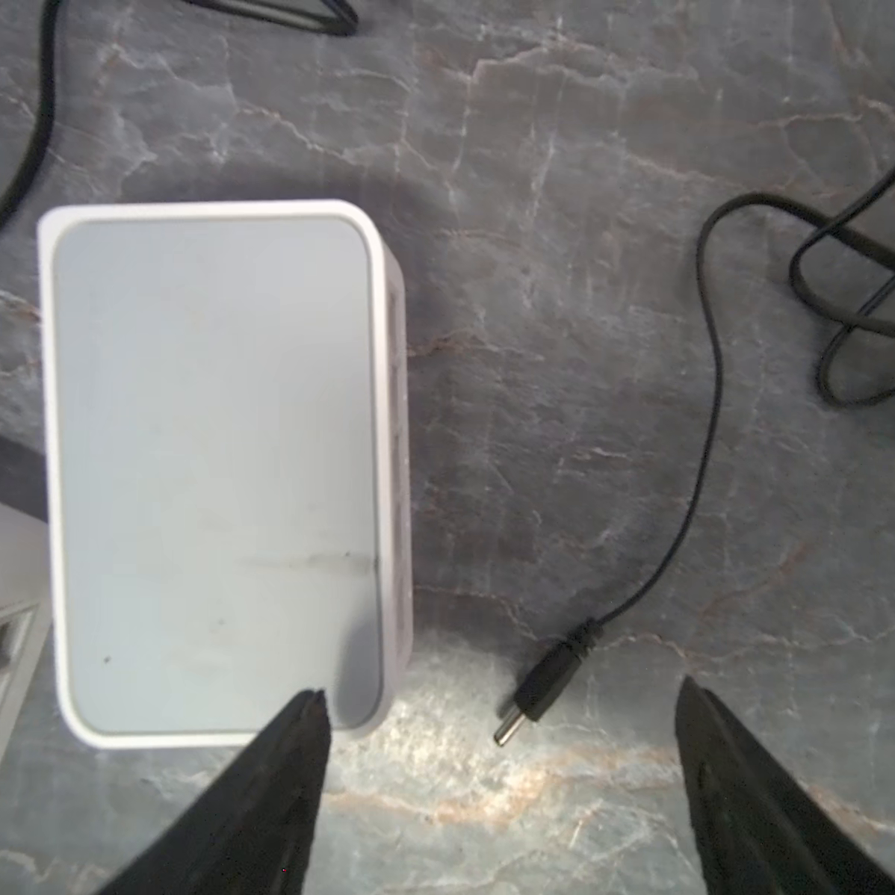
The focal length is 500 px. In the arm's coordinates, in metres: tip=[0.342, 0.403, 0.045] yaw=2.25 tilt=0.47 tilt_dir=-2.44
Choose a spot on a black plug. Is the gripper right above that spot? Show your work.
Black plug: pixel (552, 674)
Where the gripper would land: (498, 647)
Error right in the image ≈ 0.013 m
Error up in the image ≈ -0.004 m
Image right, in the arm's axes = (cos(yaw), sin(yaw)) = (cos(2.25), sin(2.25)) = (-0.628, 0.778)
Image up, in the arm's axes = (-sin(yaw), cos(yaw)) = (-0.778, -0.628)
Move = error right × image right + error up × image up = 0.013 × (-0.628, 0.778) + (-0.004) × (-0.778, -0.628) = (-0.005, 0.013) m
New position = tip + move = (0.342, 0.403) + (-0.005, 0.013) = (0.337, 0.416) m
Distance to move = √((-0.005)² + 0.013²) = 0.014 m
Lined up (within 0.02 m)? 0.014 < 0.02, so yes
